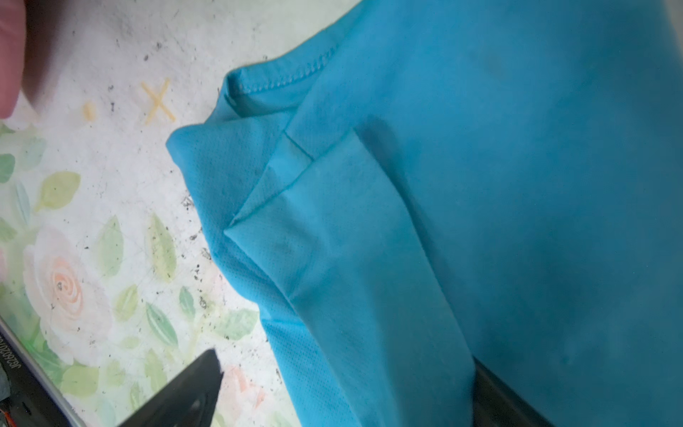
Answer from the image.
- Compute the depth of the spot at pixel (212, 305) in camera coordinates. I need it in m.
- 0.157 metres.
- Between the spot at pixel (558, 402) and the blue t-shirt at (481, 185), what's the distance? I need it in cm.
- About 8.1 centimetres.
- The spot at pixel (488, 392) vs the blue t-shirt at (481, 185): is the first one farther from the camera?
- no
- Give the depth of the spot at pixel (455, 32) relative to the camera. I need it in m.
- It's about 0.087 metres away.
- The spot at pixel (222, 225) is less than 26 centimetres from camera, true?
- yes
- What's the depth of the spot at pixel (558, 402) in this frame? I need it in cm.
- About 9.0 centimetres.
